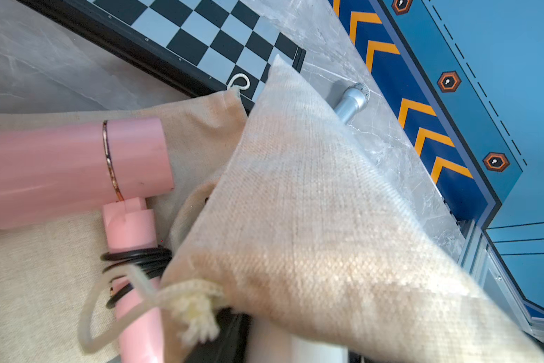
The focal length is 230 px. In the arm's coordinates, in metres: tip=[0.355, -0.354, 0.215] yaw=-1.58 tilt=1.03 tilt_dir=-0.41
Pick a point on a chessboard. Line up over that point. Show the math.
Chessboard: at (182, 14)
Where the gripper would land: (205, 284)
Error right in the picture ≈ -0.084 m
Error up in the picture ≈ 0.280 m
Picture right, in the arm's axes = (cos(yaw), sin(yaw)) = (cos(-1.58), sin(-1.58)) = (-0.009, -1.000)
Picture up, in the arm's axes = (-sin(yaw), cos(yaw)) = (1.000, -0.009)
Move = error right × picture right + error up × picture up = -0.084 × (-0.009, -1.000) + 0.280 × (1.000, -0.009) = (0.281, 0.081) m
Target = tip + move = (0.355, -0.354) + (0.281, 0.081) = (0.636, -0.273) m
Distance to move = √(0.281² + 0.081²) = 0.292 m
Lined up already (within 0.02 m)? 0.292 ≥ 0.02, so no
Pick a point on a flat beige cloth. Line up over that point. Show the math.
Flat beige cloth: at (33, 279)
Where the gripper would land: (205, 284)
Error right in the picture ≈ -0.127 m
Error up in the picture ≈ 0.005 m
Picture right, in the arm's axes = (cos(yaw), sin(yaw)) = (cos(-1.58), sin(-1.58)) = (-0.009, -1.000)
Picture up, in the arm's axes = (-sin(yaw), cos(yaw)) = (1.000, -0.009)
Move = error right × picture right + error up × picture up = -0.127 × (-0.009, -1.000) + 0.005 × (1.000, -0.009) = (0.006, 0.127) m
Target = tip + move = (0.355, -0.354) + (0.006, 0.127) = (0.361, -0.227) m
Distance to move = √(0.006² + 0.127²) = 0.127 m
Lined up already (within 0.02 m)? 0.127 ≥ 0.02, so no
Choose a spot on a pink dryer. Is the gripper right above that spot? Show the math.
Pink dryer: at (70, 171)
Where the gripper would land: (205, 284)
Error right in the picture ≈ -0.116 m
Error up in the picture ≈ 0.069 m
Picture right, in the arm's axes = (cos(yaw), sin(yaw)) = (cos(-1.58), sin(-1.58)) = (-0.009, -1.000)
Picture up, in the arm's axes = (-sin(yaw), cos(yaw)) = (1.000, -0.009)
Move = error right × picture right + error up × picture up = -0.116 × (-0.009, -1.000) + 0.069 × (1.000, -0.009) = (0.070, 0.115) m
Target = tip + move = (0.355, -0.354) + (0.070, 0.115) = (0.425, -0.239) m
Distance to move = √(0.070² + 0.115²) = 0.135 m
Lined up (within 0.02 m)? 0.135 ≥ 0.02, so no
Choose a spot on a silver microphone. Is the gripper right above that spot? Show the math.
Silver microphone: at (352, 99)
Where the gripper would land: (205, 284)
Error right in the picture ≈ 0.194 m
Error up in the picture ≈ 0.277 m
Picture right, in the arm's axes = (cos(yaw), sin(yaw)) = (cos(-1.58), sin(-1.58)) = (-0.009, -1.000)
Picture up, in the arm's axes = (-sin(yaw), cos(yaw)) = (1.000, -0.009)
Move = error right × picture right + error up × picture up = 0.194 × (-0.009, -1.000) + 0.277 × (1.000, -0.009) = (0.275, -0.196) m
Target = tip + move = (0.355, -0.354) + (0.275, -0.196) = (0.630, -0.550) m
Distance to move = √(0.275² + (-0.196)²) = 0.338 m
Lined up (within 0.02 m)? 0.338 ≥ 0.02, so no
